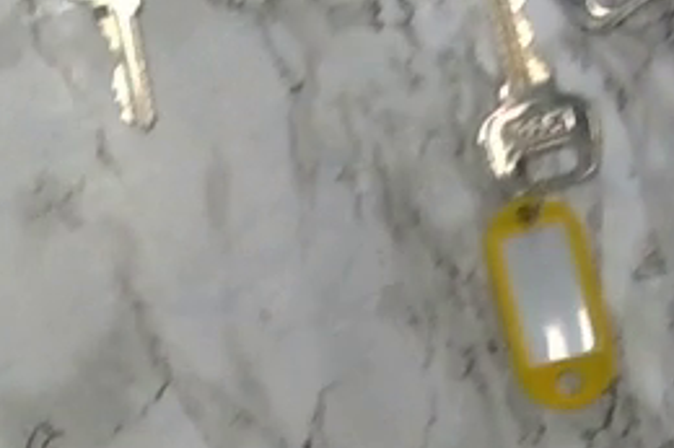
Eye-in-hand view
- Determine whether the yellow-tagged key is wider than 4.3cm.
- Nope
- Please tell me how long the yellow-tagged key is. (in centimetres)
- Somewhere around 4.8cm.
- Along the viewing direction, how far away is the yellow-tagged key in centimetres?
- 22.9cm or so.
